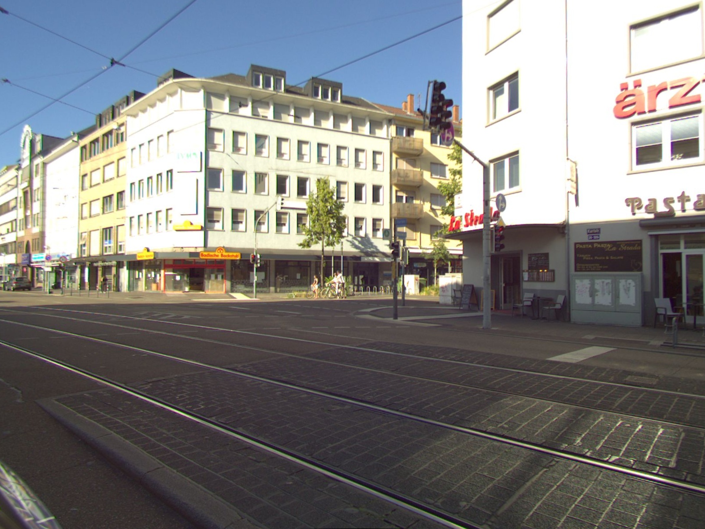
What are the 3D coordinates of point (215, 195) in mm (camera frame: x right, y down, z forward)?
(-10793, -5324, 34798)

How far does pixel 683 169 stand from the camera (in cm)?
1300

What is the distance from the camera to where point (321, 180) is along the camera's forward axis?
113 ft

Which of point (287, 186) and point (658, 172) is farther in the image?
point (287, 186)

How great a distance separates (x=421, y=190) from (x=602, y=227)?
29.0 meters

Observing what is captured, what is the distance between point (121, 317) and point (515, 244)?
14838 mm

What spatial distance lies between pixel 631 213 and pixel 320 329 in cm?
1047

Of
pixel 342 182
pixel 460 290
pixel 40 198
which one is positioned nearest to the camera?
pixel 460 290

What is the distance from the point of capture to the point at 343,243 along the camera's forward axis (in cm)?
3912

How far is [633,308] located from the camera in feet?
43.7

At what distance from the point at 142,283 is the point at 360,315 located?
2786 cm

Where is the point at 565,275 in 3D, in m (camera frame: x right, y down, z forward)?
(7.41, 0.37, 15.15)

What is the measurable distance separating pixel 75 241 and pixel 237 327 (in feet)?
159

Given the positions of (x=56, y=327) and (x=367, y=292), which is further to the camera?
(x=367, y=292)

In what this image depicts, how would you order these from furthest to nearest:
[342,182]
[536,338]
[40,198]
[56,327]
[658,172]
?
[40,198] → [342,182] → [658,172] → [56,327] → [536,338]

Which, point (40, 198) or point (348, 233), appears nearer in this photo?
point (348, 233)

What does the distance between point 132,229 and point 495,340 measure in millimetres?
38074

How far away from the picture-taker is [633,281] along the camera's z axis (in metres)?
13.3

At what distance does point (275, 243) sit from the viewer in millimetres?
36647

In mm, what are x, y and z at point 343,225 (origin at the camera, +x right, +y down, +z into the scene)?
(-713, -2918, 33567)

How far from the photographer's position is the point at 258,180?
127ft

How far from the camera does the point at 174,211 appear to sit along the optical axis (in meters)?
34.6

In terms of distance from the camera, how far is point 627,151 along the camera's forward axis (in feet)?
46.0
